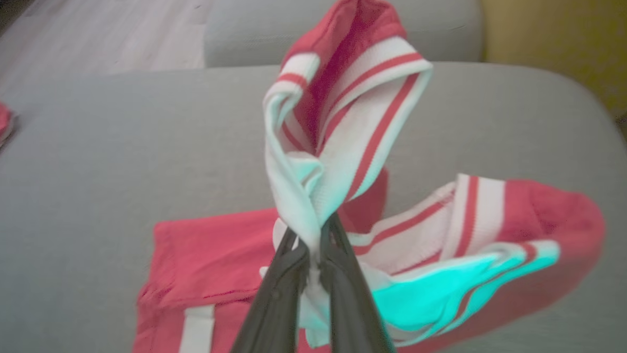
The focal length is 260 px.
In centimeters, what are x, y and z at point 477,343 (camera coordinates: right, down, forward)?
(13.7, 13.9, 20.5)

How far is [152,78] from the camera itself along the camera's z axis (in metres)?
0.44

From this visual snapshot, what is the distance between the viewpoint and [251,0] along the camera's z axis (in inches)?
21.69

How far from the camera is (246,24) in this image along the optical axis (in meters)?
0.53

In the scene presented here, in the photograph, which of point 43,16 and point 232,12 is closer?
point 232,12

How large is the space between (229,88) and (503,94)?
37.2 cm

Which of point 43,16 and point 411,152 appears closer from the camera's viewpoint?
point 411,152

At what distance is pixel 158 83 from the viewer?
429 millimetres

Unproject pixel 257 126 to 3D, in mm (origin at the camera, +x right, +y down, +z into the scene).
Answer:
(-72, -63, 340)

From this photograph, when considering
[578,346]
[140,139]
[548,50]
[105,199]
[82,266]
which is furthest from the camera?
[548,50]

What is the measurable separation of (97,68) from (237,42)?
1.07 m

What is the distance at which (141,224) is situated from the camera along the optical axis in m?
0.29

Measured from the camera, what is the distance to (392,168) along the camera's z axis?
28.9cm

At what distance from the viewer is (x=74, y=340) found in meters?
0.25

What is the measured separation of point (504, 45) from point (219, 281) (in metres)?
0.58

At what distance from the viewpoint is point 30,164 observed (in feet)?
1.21

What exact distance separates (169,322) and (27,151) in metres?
0.39

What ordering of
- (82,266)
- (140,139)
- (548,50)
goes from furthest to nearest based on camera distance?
(548,50), (140,139), (82,266)

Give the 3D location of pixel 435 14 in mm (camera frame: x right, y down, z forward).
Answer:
(219, -290, 481)

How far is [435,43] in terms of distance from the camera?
48.3 centimetres

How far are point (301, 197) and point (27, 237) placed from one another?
42.3 cm

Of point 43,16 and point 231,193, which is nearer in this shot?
point 231,193

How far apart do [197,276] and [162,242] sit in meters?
0.06
